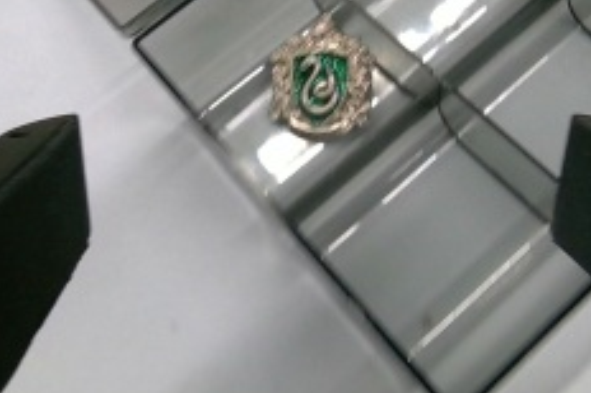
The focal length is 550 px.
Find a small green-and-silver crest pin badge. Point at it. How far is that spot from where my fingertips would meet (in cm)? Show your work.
Where the fingertips would meet: at (330, 167), depth ≈ 11.2 cm
Small green-and-silver crest pin badge: at (322, 62), depth ≈ 18.6 cm
Forward = object depth - fingertip depth = 18.6 - 11.2 = 7.4 cm
Right of the fingertips ≈ 0.4 cm
Down from the fingertips ≈ -3.1 cm
Total distance = √(forward² + right² + down²) = √(7.4² + 0.4² + (-3.1)²) = 8.0 cm
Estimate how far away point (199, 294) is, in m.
0.170
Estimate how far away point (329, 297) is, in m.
0.164
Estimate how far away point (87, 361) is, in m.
0.166
